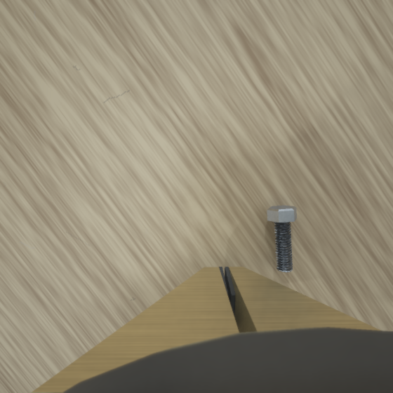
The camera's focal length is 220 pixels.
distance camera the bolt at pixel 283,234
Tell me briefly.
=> The estimated depth of the bolt at pixel 283,234 from the camera is 8.2 centimeters.
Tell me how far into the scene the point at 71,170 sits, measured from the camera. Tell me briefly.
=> The z-distance from the camera to the point at 71,170 is 8.9 centimeters.
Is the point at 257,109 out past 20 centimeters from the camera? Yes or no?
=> no
